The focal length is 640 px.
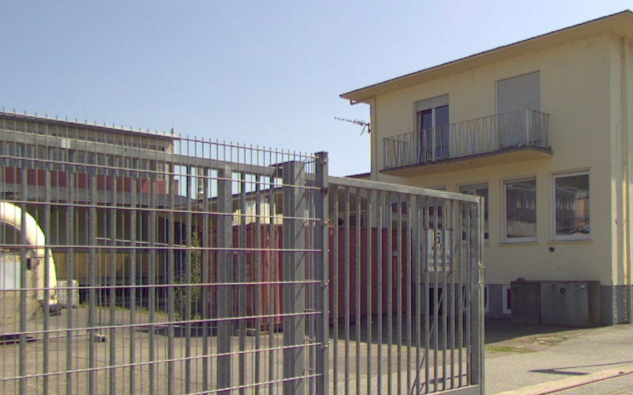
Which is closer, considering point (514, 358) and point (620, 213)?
point (514, 358)

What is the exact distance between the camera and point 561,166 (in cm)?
1748

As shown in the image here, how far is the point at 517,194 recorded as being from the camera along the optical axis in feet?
72.5

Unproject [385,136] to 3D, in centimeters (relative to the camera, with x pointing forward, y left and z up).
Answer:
(2045, -213, 179)

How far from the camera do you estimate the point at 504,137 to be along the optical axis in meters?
18.8

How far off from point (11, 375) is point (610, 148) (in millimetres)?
14503

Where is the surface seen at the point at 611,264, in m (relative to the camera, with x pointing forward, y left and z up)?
(16.34, -7.33, -1.63)

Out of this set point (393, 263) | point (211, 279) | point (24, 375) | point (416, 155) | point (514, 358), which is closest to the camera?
point (211, 279)

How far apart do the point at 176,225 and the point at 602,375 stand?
6.54 metres

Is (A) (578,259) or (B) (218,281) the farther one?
(A) (578,259)

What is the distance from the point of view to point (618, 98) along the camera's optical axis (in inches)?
660

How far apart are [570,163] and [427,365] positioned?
372 inches

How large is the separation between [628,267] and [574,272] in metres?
1.30

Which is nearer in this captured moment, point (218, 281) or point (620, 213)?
point (218, 281)

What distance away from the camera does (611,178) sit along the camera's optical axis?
16.5m

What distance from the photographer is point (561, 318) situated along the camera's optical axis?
16356mm

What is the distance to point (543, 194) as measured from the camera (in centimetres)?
1778

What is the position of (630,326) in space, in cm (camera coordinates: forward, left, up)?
(1570, -755, -302)

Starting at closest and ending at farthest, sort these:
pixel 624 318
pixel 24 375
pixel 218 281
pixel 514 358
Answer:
pixel 218 281 → pixel 24 375 → pixel 514 358 → pixel 624 318

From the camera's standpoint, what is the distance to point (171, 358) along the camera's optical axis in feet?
33.5

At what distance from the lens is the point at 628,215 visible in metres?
16.9

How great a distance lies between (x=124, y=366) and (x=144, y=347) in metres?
3.06

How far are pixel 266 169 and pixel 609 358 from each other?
8519 mm
